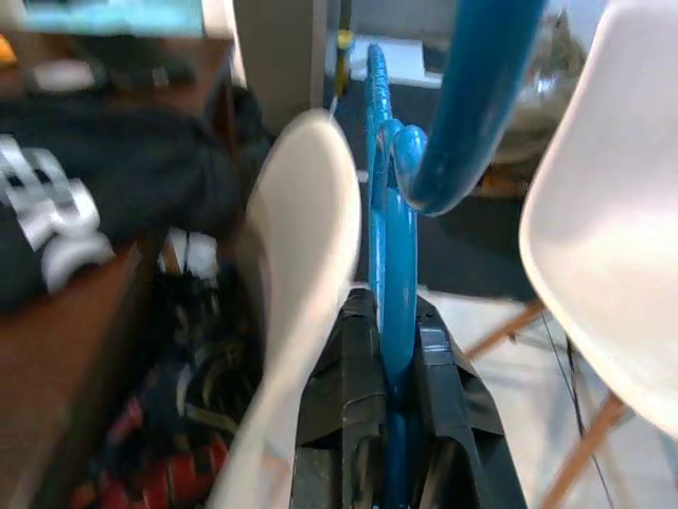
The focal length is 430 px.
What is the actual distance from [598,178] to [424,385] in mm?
756

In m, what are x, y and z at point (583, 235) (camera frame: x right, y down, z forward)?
(0.417, -0.023, 0.734)

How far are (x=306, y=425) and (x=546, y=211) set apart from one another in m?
0.70

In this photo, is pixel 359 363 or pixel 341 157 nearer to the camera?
pixel 359 363

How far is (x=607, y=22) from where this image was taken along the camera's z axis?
23.06 inches

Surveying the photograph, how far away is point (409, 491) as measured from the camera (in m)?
0.07

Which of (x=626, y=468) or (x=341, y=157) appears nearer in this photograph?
(x=341, y=157)

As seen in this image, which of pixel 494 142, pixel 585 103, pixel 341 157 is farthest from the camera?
pixel 585 103

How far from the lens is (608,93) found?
2.046ft

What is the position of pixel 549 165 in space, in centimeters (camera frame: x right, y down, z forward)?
(31.1, -12.4, 63.7)

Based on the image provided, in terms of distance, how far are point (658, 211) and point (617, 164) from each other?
5.47 inches

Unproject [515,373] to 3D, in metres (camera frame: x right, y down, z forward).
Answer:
(0.419, 0.296, 1.022)

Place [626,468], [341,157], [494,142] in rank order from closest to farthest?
1. [494,142]
2. [341,157]
3. [626,468]

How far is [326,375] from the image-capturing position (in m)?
0.07

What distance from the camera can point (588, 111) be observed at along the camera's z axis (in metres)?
0.62

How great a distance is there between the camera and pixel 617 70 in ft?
2.02

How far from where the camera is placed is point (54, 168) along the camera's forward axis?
0.813 ft

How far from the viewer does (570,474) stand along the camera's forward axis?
2.315 ft

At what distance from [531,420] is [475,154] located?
1.04 meters

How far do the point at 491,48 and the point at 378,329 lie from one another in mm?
50

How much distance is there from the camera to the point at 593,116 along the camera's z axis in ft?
2.06

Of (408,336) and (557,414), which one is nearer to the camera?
(408,336)
